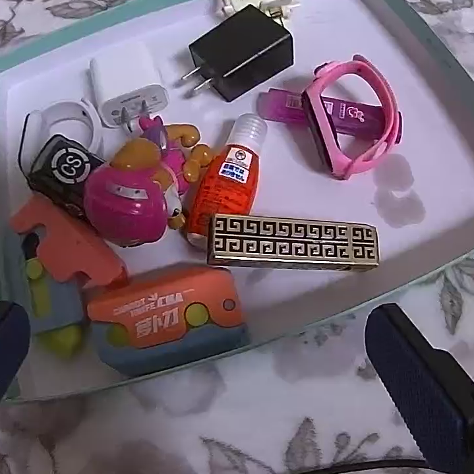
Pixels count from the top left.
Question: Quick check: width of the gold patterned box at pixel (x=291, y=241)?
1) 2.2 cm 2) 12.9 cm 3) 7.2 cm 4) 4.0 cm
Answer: 1)

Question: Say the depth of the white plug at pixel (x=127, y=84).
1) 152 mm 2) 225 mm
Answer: 2)

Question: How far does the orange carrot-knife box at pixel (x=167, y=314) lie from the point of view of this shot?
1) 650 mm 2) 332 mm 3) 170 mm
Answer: 3)

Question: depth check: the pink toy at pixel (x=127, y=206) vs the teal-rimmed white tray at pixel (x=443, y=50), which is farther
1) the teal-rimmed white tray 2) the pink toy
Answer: 1)

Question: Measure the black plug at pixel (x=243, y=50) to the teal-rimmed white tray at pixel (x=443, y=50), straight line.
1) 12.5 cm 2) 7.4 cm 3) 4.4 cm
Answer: 1)

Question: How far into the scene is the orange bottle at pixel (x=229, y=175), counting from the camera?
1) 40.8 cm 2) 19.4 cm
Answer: 2)

